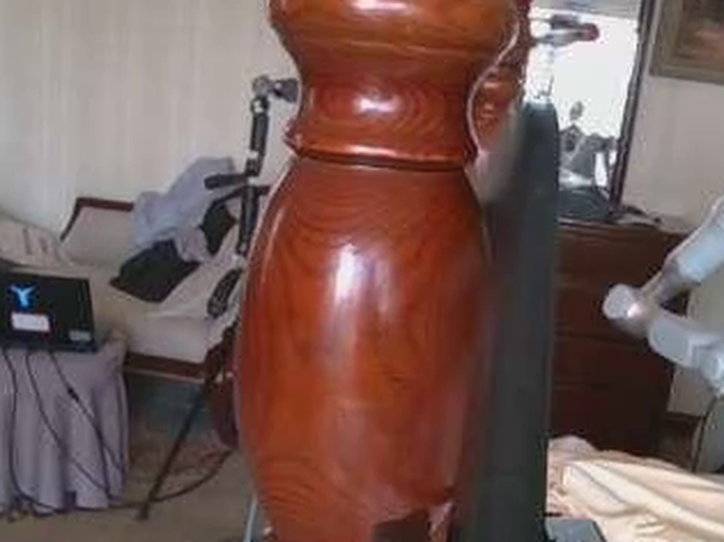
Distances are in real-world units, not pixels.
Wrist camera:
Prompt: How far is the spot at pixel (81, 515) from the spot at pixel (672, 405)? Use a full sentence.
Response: The distance from the spot at pixel (81, 515) to the spot at pixel (672, 405) is 7.3 ft.

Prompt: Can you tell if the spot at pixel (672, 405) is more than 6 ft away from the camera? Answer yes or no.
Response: Yes

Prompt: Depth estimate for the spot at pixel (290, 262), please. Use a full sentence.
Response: The estimated depth of the spot at pixel (290, 262) from the camera is 0.9 ft.

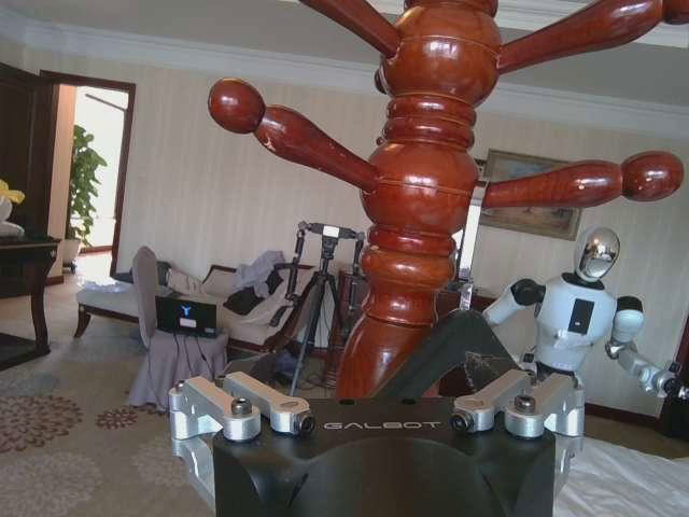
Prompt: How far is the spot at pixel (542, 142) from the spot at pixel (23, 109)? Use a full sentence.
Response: The distance from the spot at pixel (542, 142) to the spot at pixel (23, 109) is 14.6 ft.

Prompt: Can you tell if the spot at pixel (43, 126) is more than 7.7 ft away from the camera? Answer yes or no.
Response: Yes

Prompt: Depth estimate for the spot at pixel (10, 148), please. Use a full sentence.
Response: The estimated depth of the spot at pixel (10, 148) from the camera is 12.1 ft.

